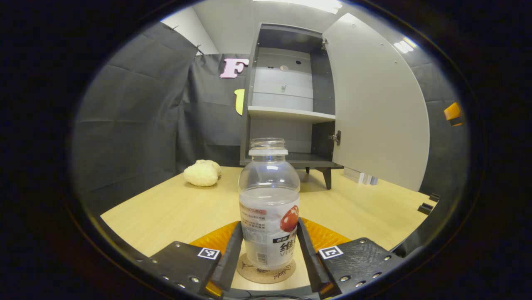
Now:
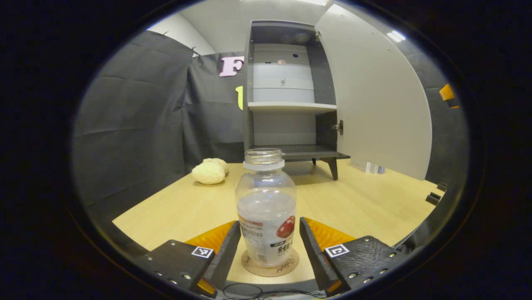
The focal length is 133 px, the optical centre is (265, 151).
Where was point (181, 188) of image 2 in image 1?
[171, 188]
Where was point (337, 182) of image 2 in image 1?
[330, 192]
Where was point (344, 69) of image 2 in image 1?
[347, 80]
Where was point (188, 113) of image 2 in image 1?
[184, 112]
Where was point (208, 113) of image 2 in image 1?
[204, 114]
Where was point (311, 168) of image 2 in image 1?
[304, 177]
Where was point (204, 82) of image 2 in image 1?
[204, 81]
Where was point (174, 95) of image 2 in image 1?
[173, 92]
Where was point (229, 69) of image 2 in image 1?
[230, 71]
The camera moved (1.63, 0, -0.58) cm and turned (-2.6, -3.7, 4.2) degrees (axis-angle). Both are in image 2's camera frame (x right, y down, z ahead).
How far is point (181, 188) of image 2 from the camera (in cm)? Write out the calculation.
Same point in image 1: (171, 188)
Lens distortion: too large to triangulate
Estimated depth ≈ 46.9 cm
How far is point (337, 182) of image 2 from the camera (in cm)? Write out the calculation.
Same point in image 1: (330, 192)
Lens distortion: too large to triangulate
Estimated depth ≈ 49.0 cm
